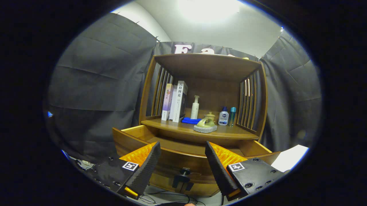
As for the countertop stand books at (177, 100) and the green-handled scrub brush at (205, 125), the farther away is the countertop stand books.
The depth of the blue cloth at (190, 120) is 55.1cm.
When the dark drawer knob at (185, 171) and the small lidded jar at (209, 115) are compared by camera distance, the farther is the small lidded jar.
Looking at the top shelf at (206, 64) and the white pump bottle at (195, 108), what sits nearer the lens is the top shelf.
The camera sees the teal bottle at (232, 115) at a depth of 57.0cm.
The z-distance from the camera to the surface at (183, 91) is 56.6cm.
